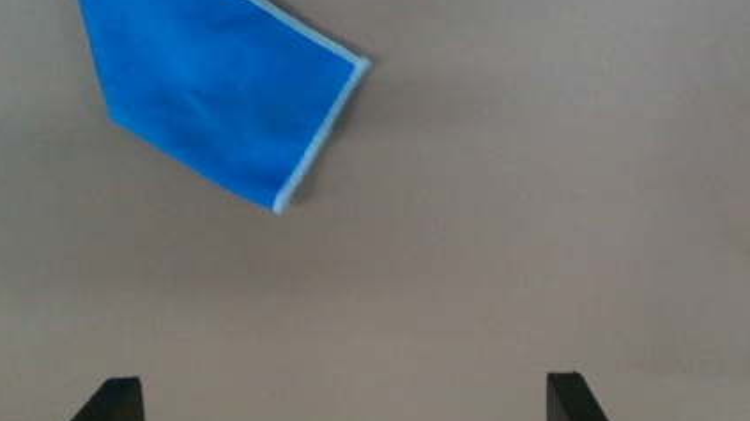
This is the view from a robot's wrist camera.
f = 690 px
L/R of the blue cloth @ (209, 71) w.r.t. gripper: left
the blue cloth @ (209, 71) offset from the jaw tips along pointing direction (millimeters): 280
